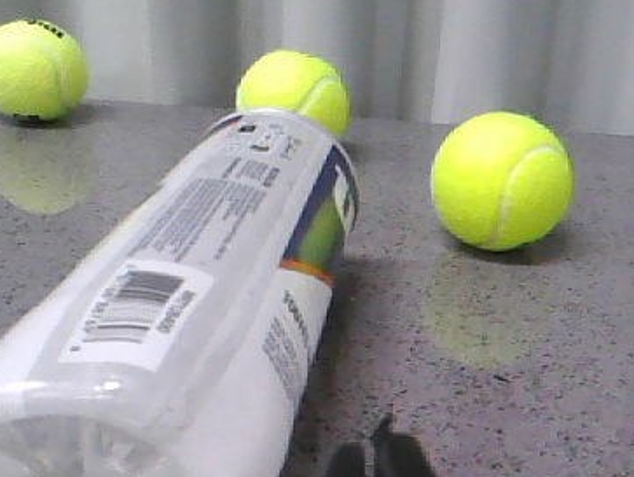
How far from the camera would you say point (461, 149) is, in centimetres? It's about 39.4 centimetres away.
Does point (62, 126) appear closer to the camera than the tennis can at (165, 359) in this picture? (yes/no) no
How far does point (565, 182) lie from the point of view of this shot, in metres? The depth is 0.398 metres.
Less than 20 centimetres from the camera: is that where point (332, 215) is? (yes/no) no
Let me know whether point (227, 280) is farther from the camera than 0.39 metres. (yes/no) no
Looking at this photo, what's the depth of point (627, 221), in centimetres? About 46.9 centimetres.
